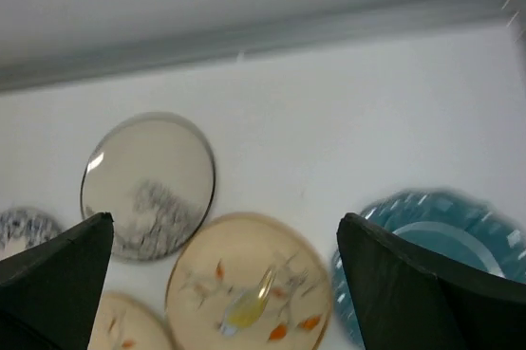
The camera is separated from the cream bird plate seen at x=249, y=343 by forty-three centimetres.
